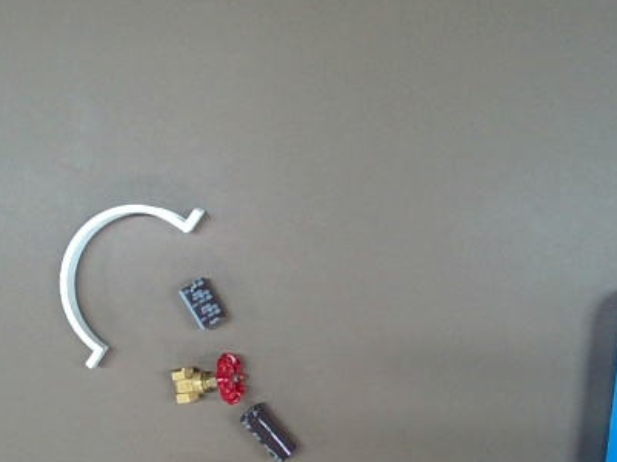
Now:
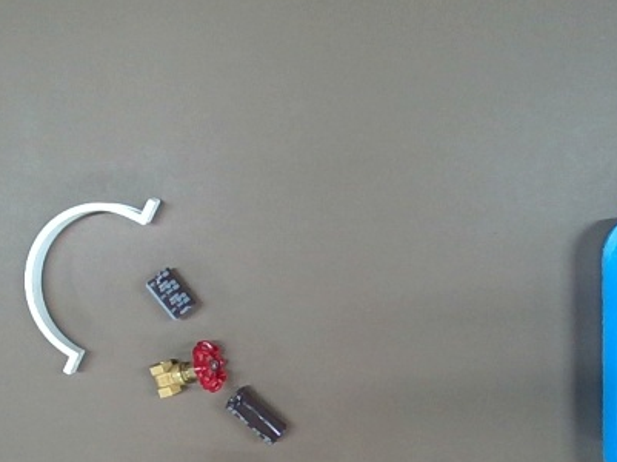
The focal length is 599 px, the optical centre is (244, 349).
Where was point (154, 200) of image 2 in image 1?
[199, 211]
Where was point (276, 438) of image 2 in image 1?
[285, 457]
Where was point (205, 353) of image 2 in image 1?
[228, 365]
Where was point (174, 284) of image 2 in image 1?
[207, 294]
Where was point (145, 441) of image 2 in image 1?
[155, 443]
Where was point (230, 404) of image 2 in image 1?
[244, 418]
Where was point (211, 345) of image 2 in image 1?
[235, 359]
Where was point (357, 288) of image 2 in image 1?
[383, 322]
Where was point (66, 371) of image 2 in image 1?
[88, 365]
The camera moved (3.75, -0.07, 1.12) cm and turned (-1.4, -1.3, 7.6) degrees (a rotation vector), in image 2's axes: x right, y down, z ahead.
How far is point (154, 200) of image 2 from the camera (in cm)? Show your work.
Same point in image 1: (199, 211)
Lens distortion: small
With the camera's turn undone = (199, 211) rotated by (1.4, 1.3, -7.6) degrees = (193, 202)
Disparity in x = 193 - 154 = 39 px
Pixels from centre = 193 - 244 = -51 px
Depth = (focal length * move right - pixels from centre * move ahead) / disparity = (599 * 3.75 - (-51) * 1.12) / 39 = (2246.25 - (-57.12)) / 39 = 2303.37 / 39 = 59.1 cm
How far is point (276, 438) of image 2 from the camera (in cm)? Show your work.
Same point in image 1: (285, 457)
Lens distortion: small
With the camera's turn undone = (285, 457) rotated by (1.4, 1.3, -7.6) degrees = (311, 435)
Disparity in x = 311 - 276 = 35 px
Pixels from centre = 311 - 244 = 67 px
Depth = (focal length * move right - pixels from centre * move ahead) / disparity = (599 * 3.75 - 67 * 1.12) / 35 = (2246.25 - 75.04) / 35 = 2171.21 / 35 = 62.0 cm
